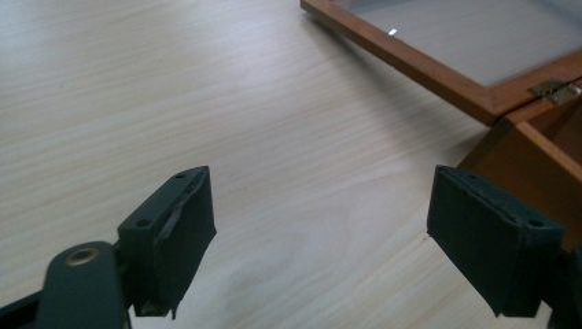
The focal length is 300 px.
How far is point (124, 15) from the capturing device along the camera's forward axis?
10.14 inches

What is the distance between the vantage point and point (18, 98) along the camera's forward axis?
19.8cm

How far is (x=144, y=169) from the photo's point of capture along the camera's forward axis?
6.80 inches

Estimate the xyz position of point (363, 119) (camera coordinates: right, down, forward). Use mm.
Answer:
(51, -30, 205)

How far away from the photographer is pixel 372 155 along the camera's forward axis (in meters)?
0.188

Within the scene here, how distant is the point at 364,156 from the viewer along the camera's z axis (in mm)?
187

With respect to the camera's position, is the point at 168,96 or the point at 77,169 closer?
the point at 77,169

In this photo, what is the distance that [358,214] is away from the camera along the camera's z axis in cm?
16.4

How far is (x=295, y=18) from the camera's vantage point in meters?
0.270

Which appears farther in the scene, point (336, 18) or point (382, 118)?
point (336, 18)

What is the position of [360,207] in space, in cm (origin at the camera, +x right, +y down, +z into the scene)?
(4.0, 2.5, 16.7)

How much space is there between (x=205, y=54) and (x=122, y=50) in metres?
0.064

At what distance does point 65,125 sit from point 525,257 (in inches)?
9.22

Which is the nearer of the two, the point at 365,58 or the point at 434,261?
the point at 434,261

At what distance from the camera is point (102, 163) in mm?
174

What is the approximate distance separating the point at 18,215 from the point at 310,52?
217 mm

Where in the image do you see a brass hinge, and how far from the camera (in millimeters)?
[555, 88], 159 millimeters

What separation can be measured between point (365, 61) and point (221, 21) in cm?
13.1
